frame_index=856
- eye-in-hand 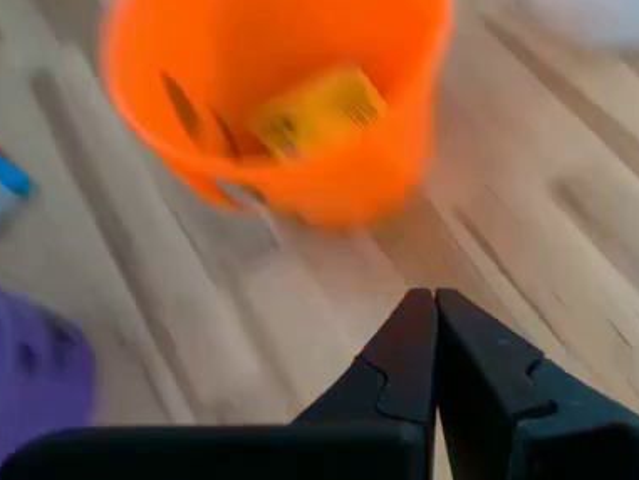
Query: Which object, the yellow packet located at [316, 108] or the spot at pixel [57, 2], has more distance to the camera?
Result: the spot at pixel [57, 2]
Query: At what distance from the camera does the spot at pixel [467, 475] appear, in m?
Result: 0.079 meters
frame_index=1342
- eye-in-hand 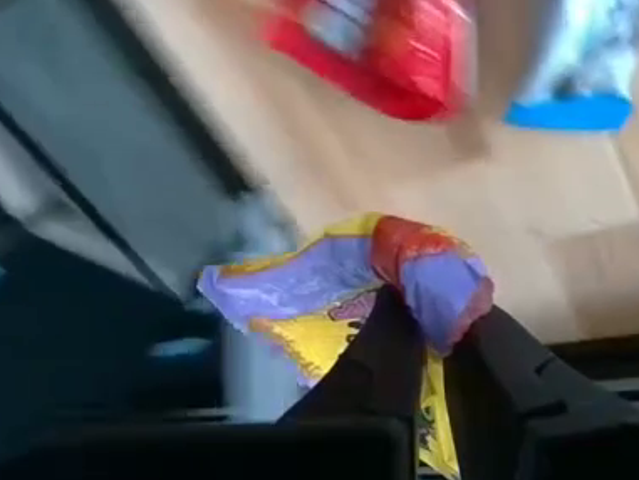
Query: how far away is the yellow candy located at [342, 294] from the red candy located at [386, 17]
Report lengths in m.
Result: 0.074 meters
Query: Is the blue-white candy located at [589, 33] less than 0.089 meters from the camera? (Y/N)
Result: N
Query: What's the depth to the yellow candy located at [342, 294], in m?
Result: 0.114 meters
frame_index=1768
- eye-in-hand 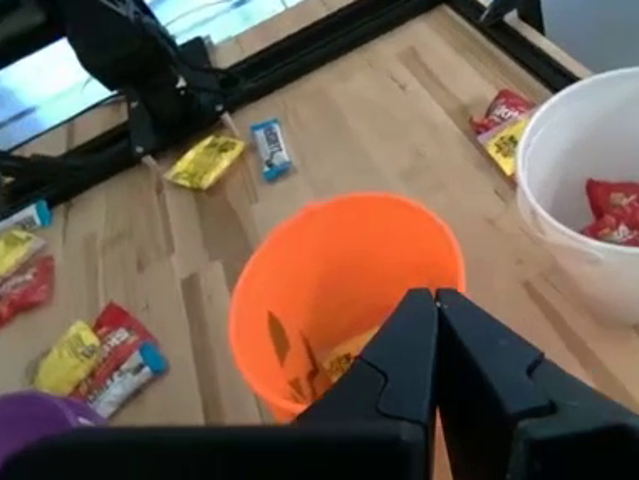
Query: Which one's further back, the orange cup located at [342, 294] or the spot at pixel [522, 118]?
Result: the spot at pixel [522, 118]
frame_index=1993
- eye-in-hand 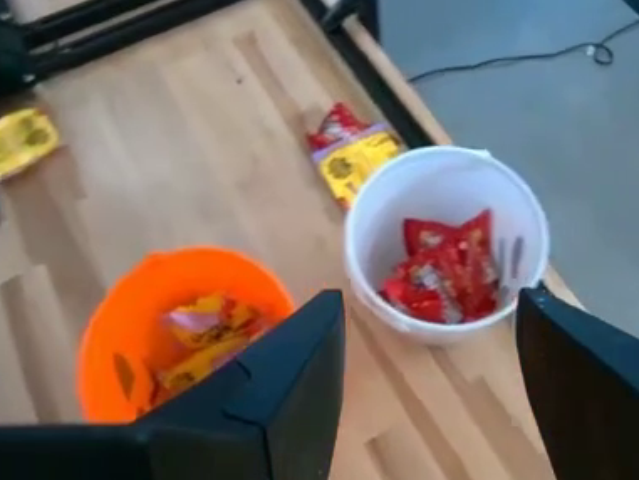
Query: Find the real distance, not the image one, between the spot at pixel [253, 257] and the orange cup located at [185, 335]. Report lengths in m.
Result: 0.110 meters
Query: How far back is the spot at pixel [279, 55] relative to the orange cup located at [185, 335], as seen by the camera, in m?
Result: 0.186 meters
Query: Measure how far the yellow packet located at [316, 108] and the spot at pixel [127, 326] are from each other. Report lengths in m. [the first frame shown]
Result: 0.165 meters
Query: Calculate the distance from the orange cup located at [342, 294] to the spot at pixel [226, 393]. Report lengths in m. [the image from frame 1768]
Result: 0.130 meters
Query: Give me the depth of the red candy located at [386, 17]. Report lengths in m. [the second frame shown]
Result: 0.138 meters
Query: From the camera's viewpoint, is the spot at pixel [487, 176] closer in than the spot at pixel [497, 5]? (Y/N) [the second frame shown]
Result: N
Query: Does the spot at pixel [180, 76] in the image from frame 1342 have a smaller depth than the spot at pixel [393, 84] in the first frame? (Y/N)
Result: Y
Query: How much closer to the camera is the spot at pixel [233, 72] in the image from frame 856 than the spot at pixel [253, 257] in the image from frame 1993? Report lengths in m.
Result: 0.215 meters
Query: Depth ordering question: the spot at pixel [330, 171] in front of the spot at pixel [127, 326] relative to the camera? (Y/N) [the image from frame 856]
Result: Y
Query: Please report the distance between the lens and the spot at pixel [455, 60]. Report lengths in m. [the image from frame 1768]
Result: 0.587 meters
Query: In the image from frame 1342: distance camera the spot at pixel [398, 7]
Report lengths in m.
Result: 0.134 meters
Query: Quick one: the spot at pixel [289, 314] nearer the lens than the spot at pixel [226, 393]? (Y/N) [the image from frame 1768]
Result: Y
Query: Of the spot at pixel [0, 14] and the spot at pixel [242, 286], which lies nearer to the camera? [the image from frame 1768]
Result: the spot at pixel [242, 286]
